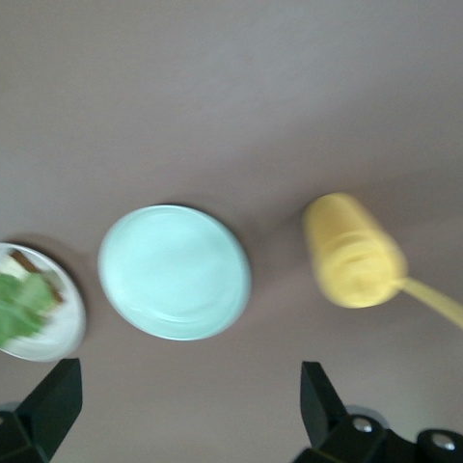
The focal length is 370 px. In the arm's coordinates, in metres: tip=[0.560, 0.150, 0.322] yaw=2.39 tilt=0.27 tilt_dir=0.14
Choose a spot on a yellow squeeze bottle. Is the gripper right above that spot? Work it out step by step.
Yellow squeeze bottle: at (359, 265)
Spot straight below the gripper: (252, 198)
Error right in the picture ≈ 0.099 m
Error up in the picture ≈ -0.014 m
Picture right, in the arm's axes = (cos(yaw), sin(yaw)) = (cos(2.39), sin(2.39)) = (-0.731, 0.683)
Picture up, in the arm's axes = (-sin(yaw), cos(yaw)) = (-0.683, -0.731)
Move = error right × picture right + error up × picture up = 0.099 × (-0.731, 0.683) + (-0.014) × (-0.683, -0.731) = (-0.063, 0.078) m
Goal = tip + move = (0.560, 0.150) + (-0.063, 0.078) = (0.497, 0.228) m
Distance to move = √((-0.063)² + 0.078²) = 0.100 m
Lined up (within 0.02 m)? 0.100 ≥ 0.02, so no
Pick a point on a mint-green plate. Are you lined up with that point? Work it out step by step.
Mint-green plate: at (175, 274)
Spot straight below the gripper: (252, 198)
Error right in the picture ≈ -0.104 m
Error up in the picture ≈ -0.110 m
Picture right, in the arm's axes = (cos(yaw), sin(yaw)) = (cos(2.39), sin(2.39)) = (-0.731, 0.683)
Picture up, in the arm's axes = (-sin(yaw), cos(yaw)) = (-0.683, -0.731)
Move = error right × picture right + error up × picture up = -0.104 × (-0.731, 0.683) + (-0.110) × (-0.683, -0.731) = (0.151, 0.009) m
Goal = tip + move = (0.560, 0.150) + (0.151, 0.009) = (0.711, 0.159) m
Distance to move = √(0.151² + 0.009²) = 0.151 m
Lined up (within 0.02 m)? 0.151 ≥ 0.02, so no
